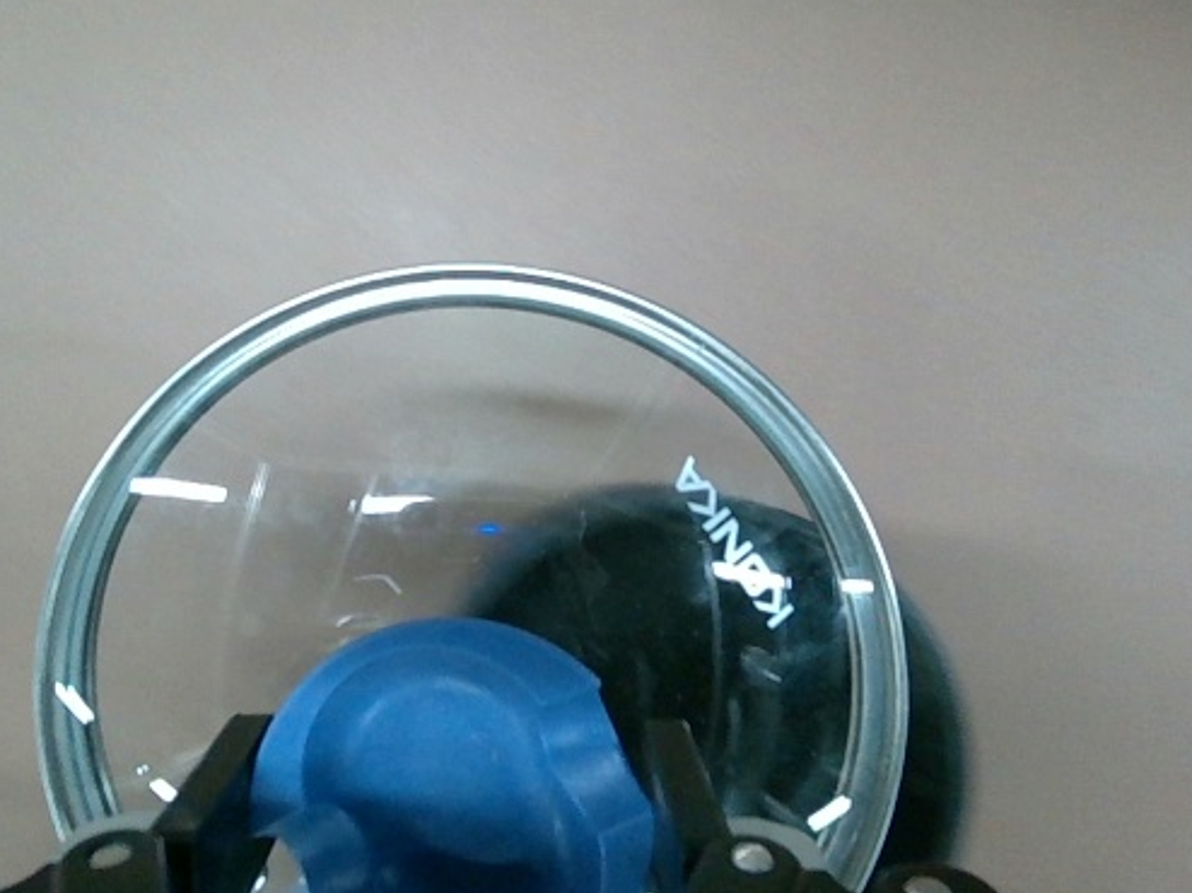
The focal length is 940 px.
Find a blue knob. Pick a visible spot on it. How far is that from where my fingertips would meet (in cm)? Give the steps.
Where the fingertips would meet: at (457, 760), depth ≈ 16.4 cm
Blue knob: at (447, 788), depth ≈ 13.5 cm
Forward = object depth - fingertip depth = 13.5 - 16.4 = -2.9 cm
Right of the fingertips ≈ 0.0 cm
Down from the fingertips ≈ -0.7 cm
Total distance = √(forward² + right² + down²) = √((-2.9)² + 0.0² + (-0.7)²) = 3.0 cm
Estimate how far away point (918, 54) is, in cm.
34.6
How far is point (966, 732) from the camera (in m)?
0.357
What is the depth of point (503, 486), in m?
0.336
